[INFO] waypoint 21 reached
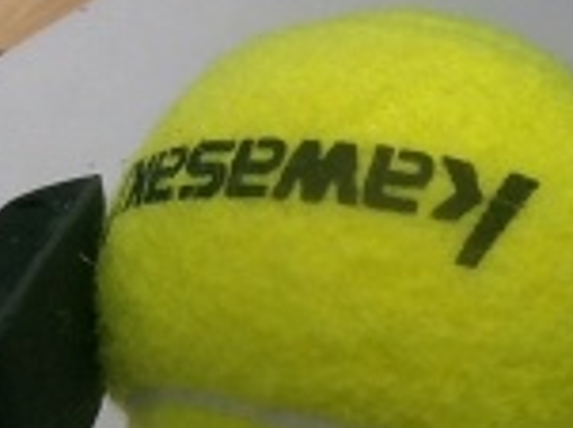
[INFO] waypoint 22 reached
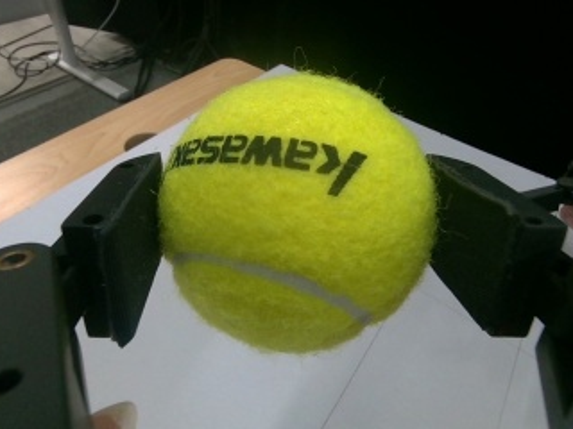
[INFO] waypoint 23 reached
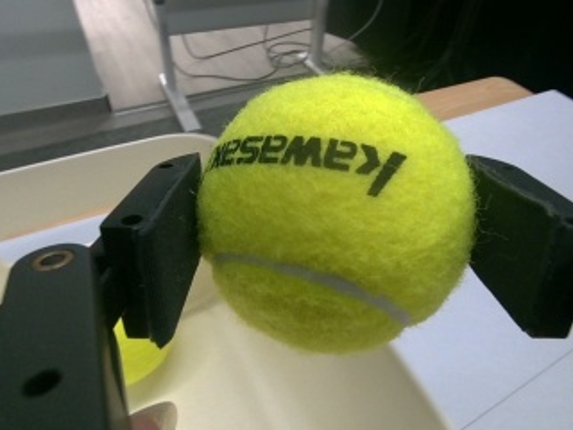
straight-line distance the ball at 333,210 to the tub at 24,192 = 19 cm
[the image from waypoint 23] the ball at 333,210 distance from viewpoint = 8 cm
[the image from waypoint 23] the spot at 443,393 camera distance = 27 cm
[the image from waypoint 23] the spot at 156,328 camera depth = 8 cm
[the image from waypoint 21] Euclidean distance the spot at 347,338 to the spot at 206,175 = 2 cm
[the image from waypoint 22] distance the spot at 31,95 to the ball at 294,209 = 197 cm
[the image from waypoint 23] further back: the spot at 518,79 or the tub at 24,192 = the spot at 518,79
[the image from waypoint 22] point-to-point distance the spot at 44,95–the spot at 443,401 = 191 cm
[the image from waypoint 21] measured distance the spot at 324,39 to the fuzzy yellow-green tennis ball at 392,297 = 3 cm
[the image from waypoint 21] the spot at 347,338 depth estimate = 8 cm
